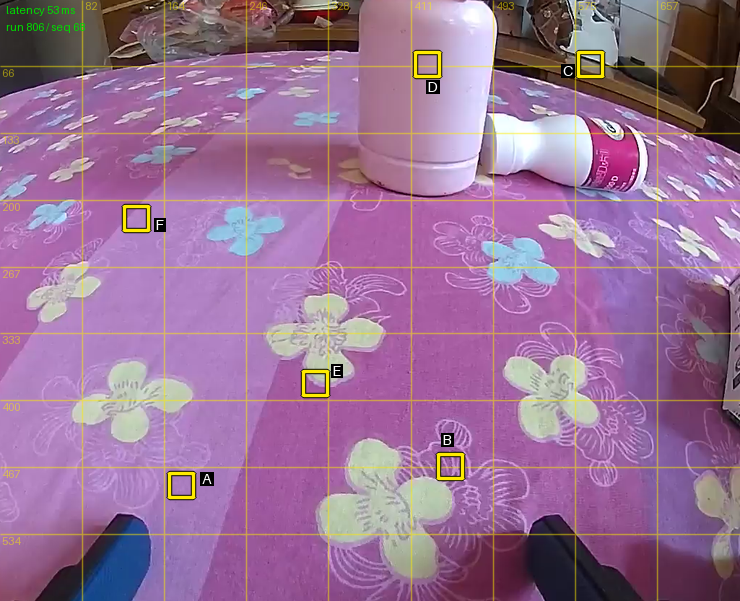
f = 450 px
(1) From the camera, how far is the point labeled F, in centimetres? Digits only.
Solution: 21.6
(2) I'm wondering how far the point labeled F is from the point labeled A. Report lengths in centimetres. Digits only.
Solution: 16.3
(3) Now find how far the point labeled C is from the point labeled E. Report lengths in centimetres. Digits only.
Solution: 148.9
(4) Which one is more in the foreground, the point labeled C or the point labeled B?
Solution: point labeled B
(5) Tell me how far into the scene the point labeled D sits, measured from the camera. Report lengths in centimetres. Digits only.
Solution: 18.6
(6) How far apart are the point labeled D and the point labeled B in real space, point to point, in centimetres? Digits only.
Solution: 17.2
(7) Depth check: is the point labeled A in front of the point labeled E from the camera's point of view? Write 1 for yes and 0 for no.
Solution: 1
